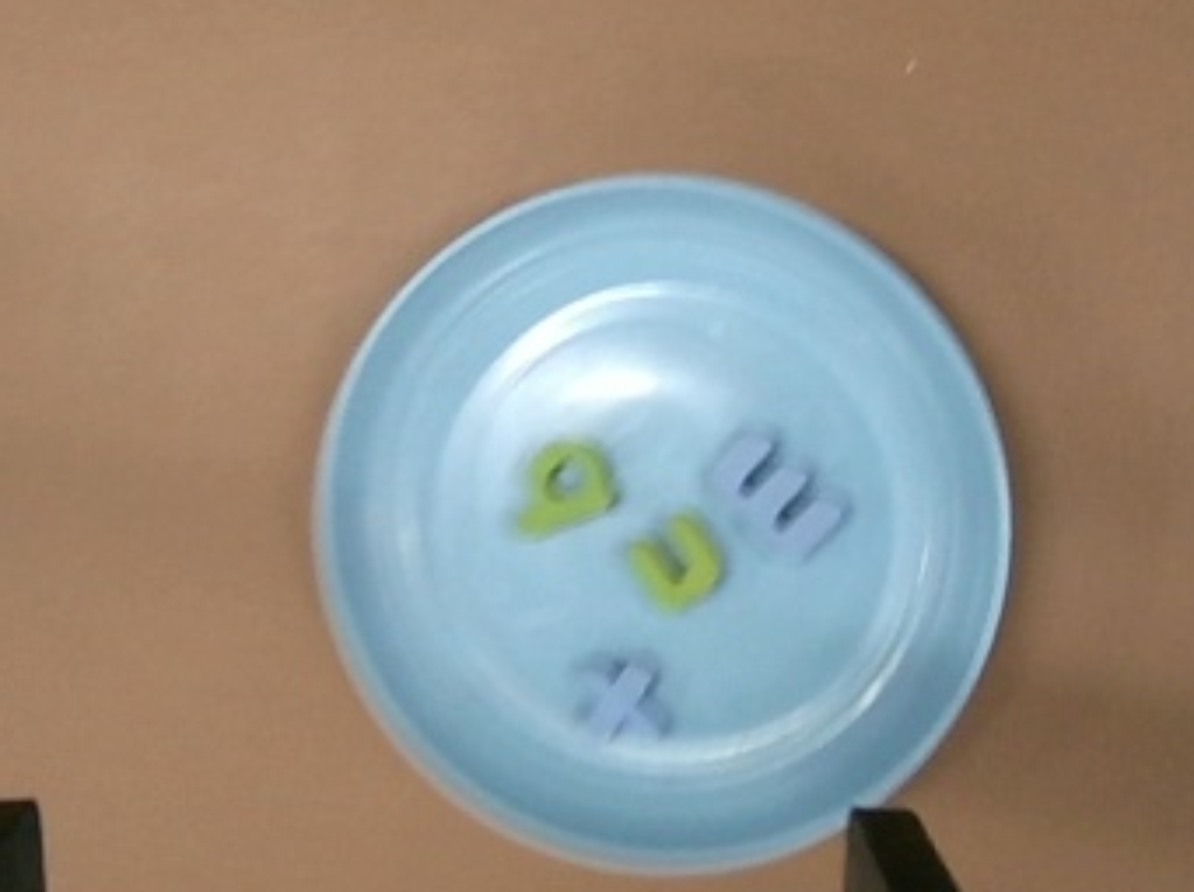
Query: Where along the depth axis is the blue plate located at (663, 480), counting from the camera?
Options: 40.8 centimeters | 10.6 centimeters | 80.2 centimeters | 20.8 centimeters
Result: 40.8 centimeters
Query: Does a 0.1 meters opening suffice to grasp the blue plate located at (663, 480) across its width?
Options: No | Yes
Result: No
